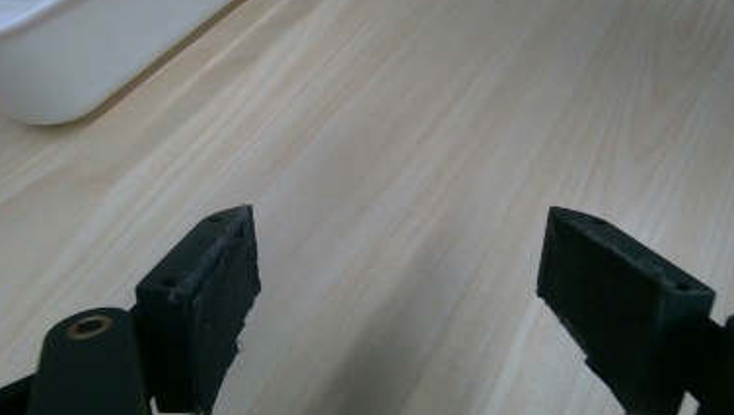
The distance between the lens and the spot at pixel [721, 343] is 6.5 centimeters.
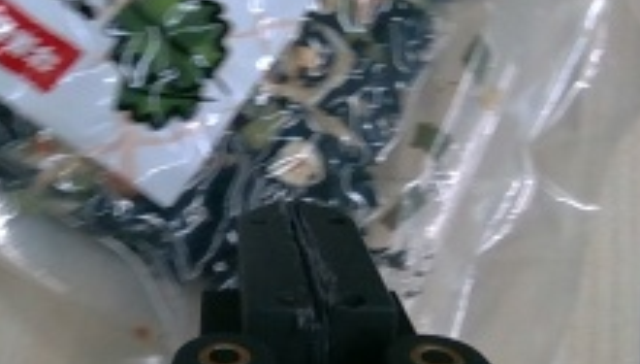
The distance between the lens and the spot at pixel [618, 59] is 18.3 centimeters.
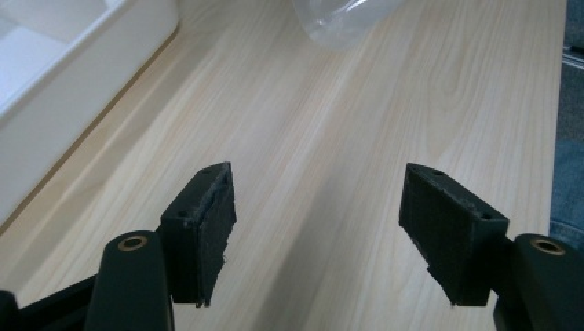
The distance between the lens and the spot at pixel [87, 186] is 16.8 centimeters.
